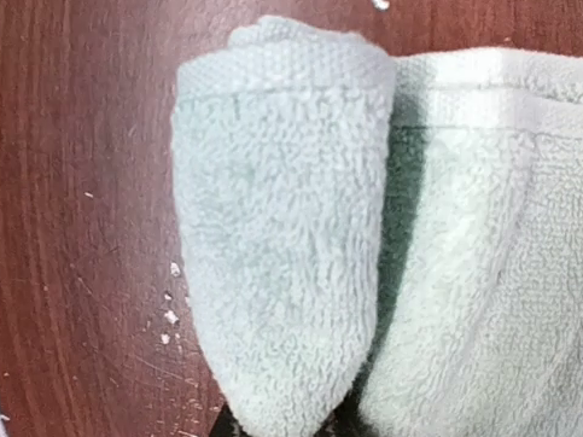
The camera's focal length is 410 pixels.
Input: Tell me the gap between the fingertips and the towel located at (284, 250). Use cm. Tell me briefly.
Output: 5.2 cm away.
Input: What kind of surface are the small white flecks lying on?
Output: On a dark reddish-brown, wood-grained surface.
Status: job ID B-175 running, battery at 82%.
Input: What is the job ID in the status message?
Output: The job ID is B-175.
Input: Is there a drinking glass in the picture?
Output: No, there isn't.
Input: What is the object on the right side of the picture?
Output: It is a pale green terry cloth towel.
